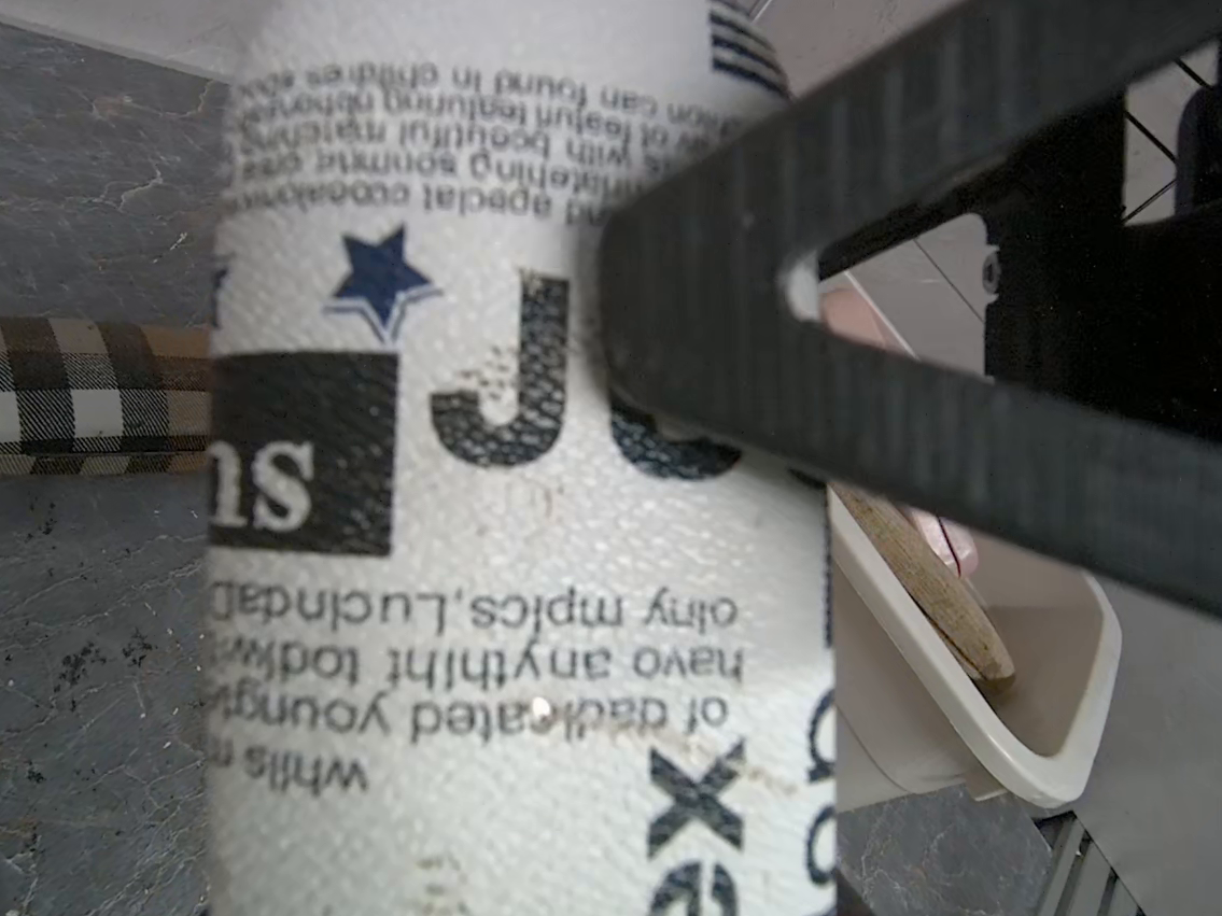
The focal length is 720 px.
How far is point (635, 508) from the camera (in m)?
0.06
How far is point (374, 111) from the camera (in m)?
0.06
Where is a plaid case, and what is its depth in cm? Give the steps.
Position in the image: (0, 397)
Opposite edges: (37, 319), (37, 474)
Apparent span = 474 - 319 = 155 px
True span ≈ 5.8 cm
Distance = focal length · true span / apparent span = 720 · 5.8 / 155 = 26.9 cm
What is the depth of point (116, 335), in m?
0.30
